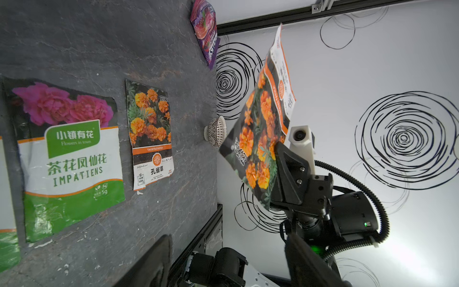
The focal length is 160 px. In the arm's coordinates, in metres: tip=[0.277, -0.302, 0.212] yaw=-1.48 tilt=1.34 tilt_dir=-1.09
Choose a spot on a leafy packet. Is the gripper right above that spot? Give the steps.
Leafy packet: pixel (260, 129)
Going straight down, the gripper lands at: (10, 201)
Gap right in the image ≈ 0.085 m
Gap up in the image ≈ 0.060 m
Image right, in the arm's axes = (cos(yaw), sin(yaw)) = (cos(-1.48), sin(-1.48)) = (0.091, -0.996)
Image up, in the arm's axes = (-sin(yaw), cos(yaw)) = (0.996, 0.091)
Move = gap right × image right + gap up × image up = 0.085 × (0.091, -0.996) + 0.060 × (0.996, 0.091) = (0.067, -0.079) m
Target = tip + move = (0.277, -0.302) + (0.067, -0.079) = (0.344, -0.381) m
Distance to move = √(0.067² + (-0.079)²) = 0.104 m
Lined up (within 0.02 m)? 0.104 ≥ 0.02, so no
